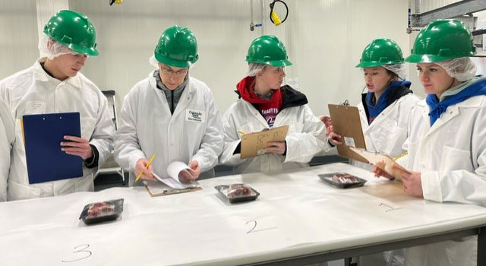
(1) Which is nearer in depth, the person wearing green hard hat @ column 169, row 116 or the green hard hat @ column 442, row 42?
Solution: The green hard hat.
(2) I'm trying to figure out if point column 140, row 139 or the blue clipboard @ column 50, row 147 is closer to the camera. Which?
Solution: The blue clipboard @ column 50, row 147.
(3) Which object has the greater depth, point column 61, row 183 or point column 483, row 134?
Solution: Point column 61, row 183.
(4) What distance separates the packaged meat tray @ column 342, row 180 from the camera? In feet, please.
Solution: 6.0 feet.
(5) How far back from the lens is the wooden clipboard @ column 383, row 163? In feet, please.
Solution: 5.9 feet.
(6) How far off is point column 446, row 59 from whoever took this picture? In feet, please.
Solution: 5.5 feet.
